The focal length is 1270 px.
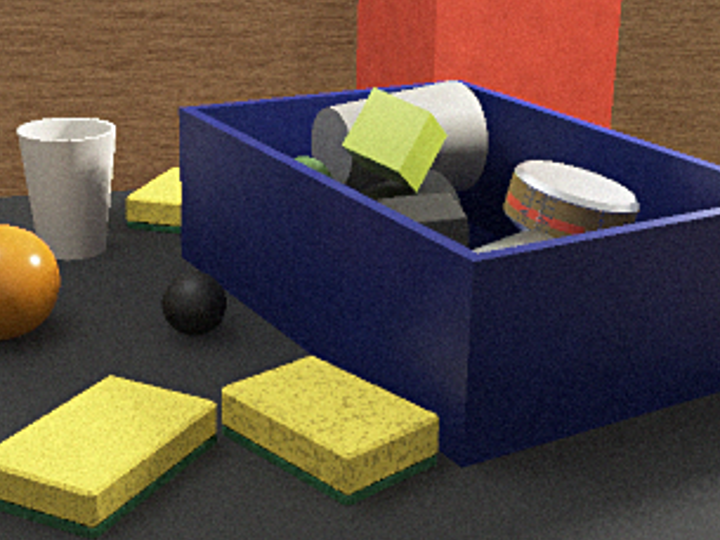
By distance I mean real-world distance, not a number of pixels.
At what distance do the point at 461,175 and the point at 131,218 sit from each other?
0.280m

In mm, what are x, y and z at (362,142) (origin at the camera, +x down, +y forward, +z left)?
(-89, 882, -2)

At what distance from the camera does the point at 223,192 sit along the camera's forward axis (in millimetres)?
910

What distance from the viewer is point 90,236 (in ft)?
3.230

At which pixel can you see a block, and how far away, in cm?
[395, 140], 87.5 cm

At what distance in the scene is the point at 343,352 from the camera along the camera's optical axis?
791 mm

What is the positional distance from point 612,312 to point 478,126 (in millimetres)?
293

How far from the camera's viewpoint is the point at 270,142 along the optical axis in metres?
0.996

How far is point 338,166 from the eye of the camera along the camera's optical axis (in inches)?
37.44

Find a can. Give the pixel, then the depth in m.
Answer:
(565, 201), 0.792 m

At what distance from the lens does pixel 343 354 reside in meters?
0.792

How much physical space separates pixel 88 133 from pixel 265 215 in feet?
0.742

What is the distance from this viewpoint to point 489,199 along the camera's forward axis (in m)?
1.058

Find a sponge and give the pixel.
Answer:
[97,456]

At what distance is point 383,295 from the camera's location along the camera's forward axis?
737 mm

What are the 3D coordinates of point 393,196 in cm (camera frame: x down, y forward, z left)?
(-5.3, 90.6, -2.4)

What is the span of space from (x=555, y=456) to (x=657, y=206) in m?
0.252
